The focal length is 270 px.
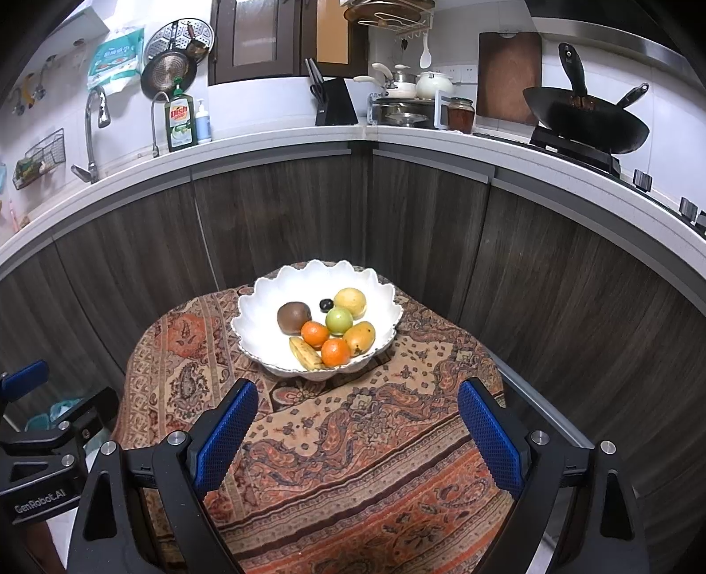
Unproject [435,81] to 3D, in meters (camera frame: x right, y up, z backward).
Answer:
(0.315, 0.809, -0.810)

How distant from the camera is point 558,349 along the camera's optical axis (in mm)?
350

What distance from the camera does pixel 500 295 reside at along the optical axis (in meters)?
0.45

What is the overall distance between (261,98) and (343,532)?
1.30 meters

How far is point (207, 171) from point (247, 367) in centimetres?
42.2

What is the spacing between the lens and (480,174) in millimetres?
401

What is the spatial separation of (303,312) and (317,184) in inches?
14.22

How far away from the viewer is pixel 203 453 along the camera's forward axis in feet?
0.20

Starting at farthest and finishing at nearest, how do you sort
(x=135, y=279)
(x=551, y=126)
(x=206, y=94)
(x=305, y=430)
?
(x=206, y=94)
(x=135, y=279)
(x=551, y=126)
(x=305, y=430)

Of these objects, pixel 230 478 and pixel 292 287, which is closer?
pixel 230 478

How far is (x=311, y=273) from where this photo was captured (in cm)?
56.1

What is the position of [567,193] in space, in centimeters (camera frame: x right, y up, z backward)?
(29.3, 13.5, -27.4)

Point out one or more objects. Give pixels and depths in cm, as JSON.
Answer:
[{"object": "white scalloped bowl", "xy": [265, 309], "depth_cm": 50.0}, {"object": "mango", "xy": [360, 338], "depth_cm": 41.8}, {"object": "kiwi", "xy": [294, 316], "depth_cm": 45.7}, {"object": "banana", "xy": [305, 353], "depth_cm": 40.4}]

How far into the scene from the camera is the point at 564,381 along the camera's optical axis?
1.130ft

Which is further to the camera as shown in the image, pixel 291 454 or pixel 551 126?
pixel 551 126

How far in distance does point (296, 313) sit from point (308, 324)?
0.04 metres

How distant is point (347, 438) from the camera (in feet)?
1.05

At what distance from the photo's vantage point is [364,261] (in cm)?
85.8
